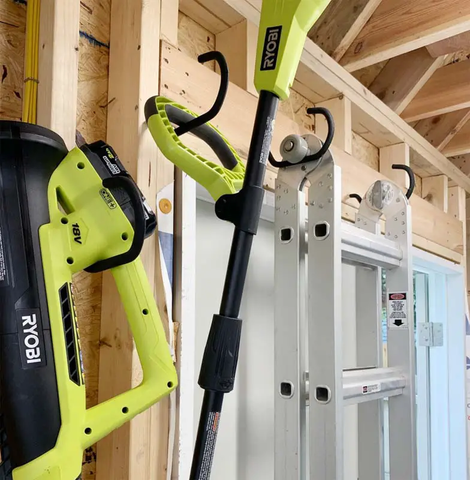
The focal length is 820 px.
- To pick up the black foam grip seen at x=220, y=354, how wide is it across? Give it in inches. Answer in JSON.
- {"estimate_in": 1.8}
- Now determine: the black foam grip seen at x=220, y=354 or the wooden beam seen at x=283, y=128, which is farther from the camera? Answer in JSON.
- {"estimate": "wooden beam"}
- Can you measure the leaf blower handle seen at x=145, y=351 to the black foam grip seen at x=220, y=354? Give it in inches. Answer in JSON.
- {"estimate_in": 4.2}
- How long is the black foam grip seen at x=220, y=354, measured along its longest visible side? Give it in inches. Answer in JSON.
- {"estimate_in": 4.0}
